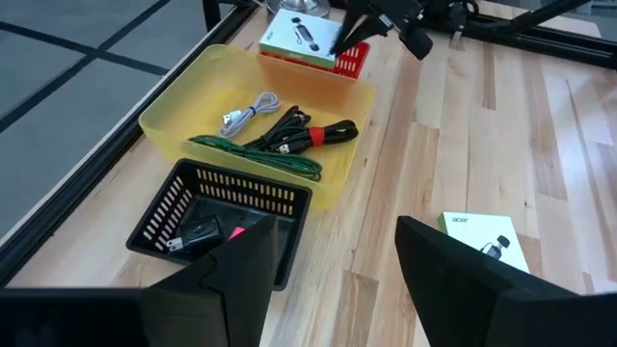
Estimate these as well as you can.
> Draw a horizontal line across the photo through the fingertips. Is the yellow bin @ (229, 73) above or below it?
above
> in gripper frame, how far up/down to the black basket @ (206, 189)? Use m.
0.084 m down
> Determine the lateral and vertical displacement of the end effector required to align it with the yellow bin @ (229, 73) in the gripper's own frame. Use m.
0.137 m left, 0.040 m up
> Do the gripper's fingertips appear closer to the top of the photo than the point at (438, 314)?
yes
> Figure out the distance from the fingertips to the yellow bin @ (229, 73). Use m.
~0.438 m
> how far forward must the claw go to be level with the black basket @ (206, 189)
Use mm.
~242 mm
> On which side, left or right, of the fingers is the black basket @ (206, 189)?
left
